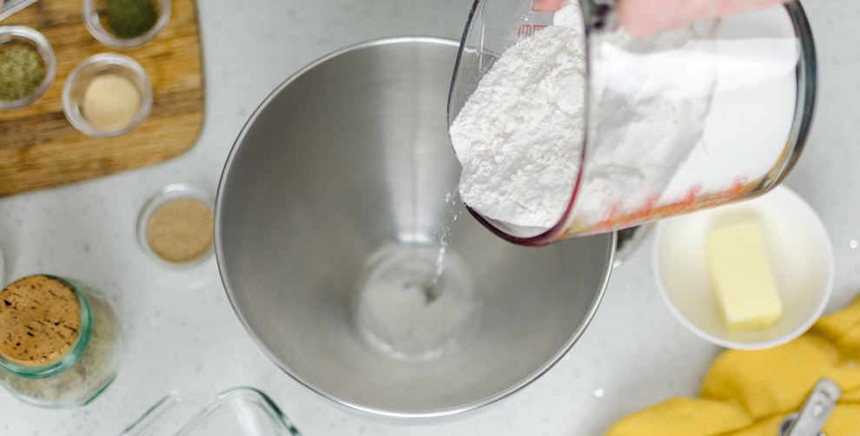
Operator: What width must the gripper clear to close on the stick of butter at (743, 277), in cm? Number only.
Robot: 4.1
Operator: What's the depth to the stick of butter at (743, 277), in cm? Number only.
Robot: 73.5
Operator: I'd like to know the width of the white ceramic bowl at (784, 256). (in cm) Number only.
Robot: 12.1
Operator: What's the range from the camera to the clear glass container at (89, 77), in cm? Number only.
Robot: 81.2
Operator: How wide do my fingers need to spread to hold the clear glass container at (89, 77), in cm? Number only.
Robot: 6.6
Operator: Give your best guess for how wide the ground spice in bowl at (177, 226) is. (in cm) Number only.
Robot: 5.8
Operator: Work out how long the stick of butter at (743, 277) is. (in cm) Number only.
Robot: 7.0
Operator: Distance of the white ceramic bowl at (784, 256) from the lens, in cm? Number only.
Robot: 76.5
